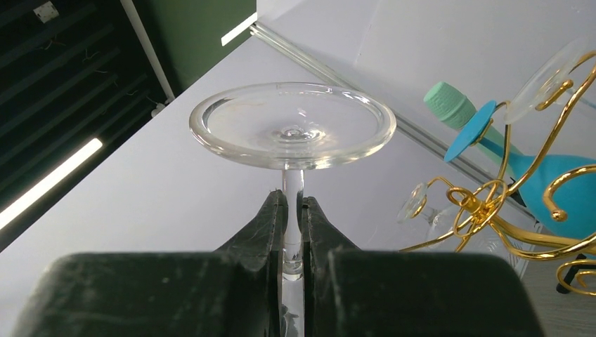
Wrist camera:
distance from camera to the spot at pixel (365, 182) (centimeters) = 77.9
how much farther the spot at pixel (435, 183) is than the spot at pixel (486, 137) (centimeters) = 49.9
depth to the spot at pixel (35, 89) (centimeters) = 143.7
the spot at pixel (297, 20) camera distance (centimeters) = 82.5
